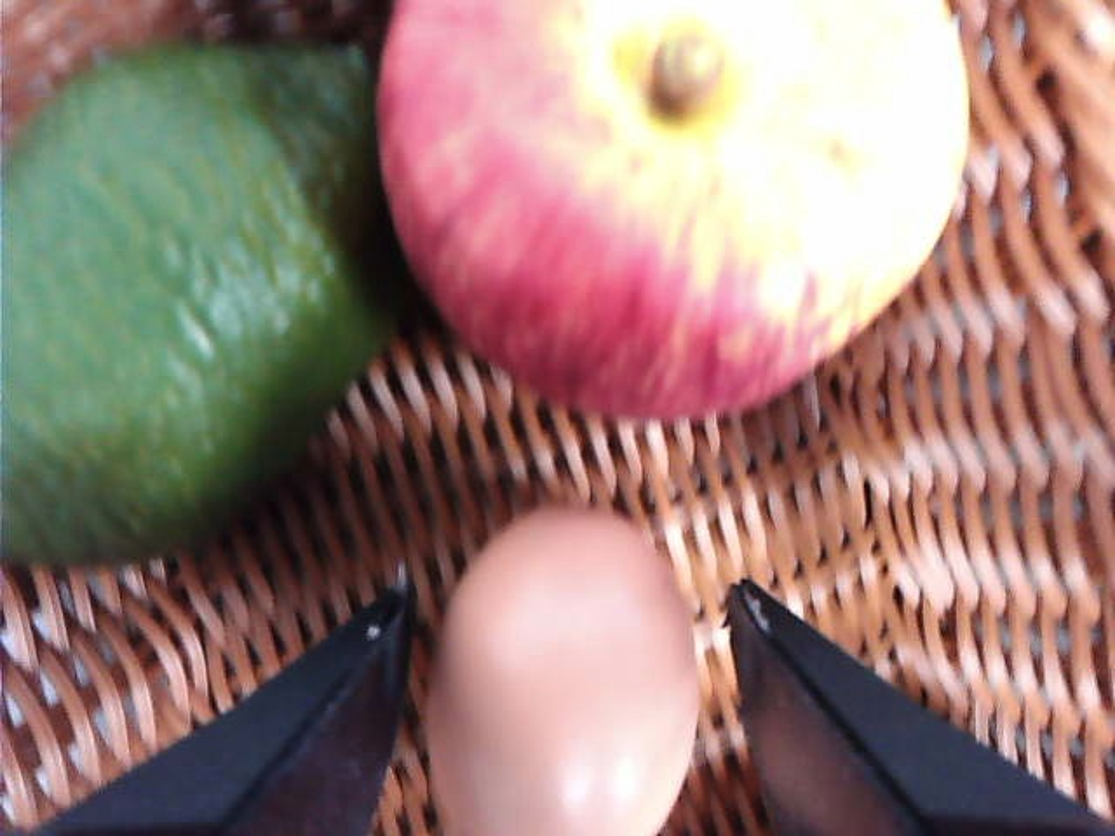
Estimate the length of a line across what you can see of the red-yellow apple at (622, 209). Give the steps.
Physical span ~ 6.2 cm
Edge pixels: (392, 209), (950, 209)
Span in the image = 950 - 392 = 558 px
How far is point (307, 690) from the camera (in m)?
0.092
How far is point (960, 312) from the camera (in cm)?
11.9
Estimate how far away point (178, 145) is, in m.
0.092
